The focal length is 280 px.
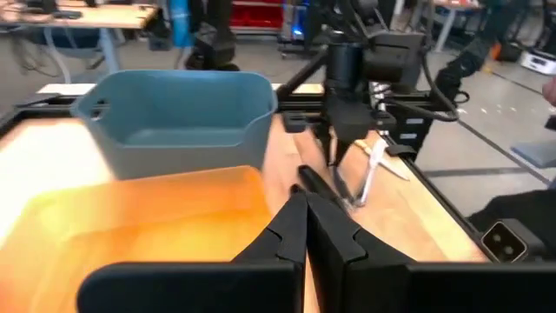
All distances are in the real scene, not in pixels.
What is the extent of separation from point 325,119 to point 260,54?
3569 millimetres

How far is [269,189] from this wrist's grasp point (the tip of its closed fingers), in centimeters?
33.9

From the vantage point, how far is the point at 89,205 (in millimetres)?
336

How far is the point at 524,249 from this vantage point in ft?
1.07

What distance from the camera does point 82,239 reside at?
1.119 feet

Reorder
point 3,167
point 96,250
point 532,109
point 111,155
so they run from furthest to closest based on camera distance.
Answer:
point 532,109 > point 3,167 > point 111,155 > point 96,250

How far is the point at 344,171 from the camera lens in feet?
1.63

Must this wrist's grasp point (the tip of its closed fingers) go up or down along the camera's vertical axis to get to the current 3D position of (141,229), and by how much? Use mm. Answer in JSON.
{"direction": "down", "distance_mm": 72}

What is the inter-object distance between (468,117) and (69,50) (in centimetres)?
357.1

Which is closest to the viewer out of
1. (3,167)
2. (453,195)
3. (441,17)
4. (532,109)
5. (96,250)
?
(96,250)

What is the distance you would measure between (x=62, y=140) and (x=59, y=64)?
191.0cm

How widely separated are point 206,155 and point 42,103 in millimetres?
461

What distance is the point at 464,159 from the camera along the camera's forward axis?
2237 millimetres

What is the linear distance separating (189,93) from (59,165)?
0.793 ft

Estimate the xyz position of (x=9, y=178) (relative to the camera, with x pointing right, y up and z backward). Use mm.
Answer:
(-406, -29, -418)

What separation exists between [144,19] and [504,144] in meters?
3.07

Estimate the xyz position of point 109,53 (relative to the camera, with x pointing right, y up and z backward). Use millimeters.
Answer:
(-1223, 760, -1999)

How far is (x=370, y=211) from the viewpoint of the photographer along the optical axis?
0.42 meters

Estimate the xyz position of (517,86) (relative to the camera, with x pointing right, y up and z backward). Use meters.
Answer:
(3.304, 1.015, -3.876)

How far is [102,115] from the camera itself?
1.400ft

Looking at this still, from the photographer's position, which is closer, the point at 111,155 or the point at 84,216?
the point at 84,216

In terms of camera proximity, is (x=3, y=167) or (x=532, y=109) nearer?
(x=3, y=167)

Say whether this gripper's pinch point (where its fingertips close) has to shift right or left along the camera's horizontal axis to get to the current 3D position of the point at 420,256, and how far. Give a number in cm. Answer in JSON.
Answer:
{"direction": "right", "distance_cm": 17.2}

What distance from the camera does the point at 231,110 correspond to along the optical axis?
1.778 ft

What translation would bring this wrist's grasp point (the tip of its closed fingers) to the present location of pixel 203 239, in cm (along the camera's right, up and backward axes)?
(-10.8, -8.3, -24.8)

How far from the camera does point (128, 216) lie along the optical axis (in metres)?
0.36

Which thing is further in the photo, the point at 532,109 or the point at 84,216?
the point at 532,109
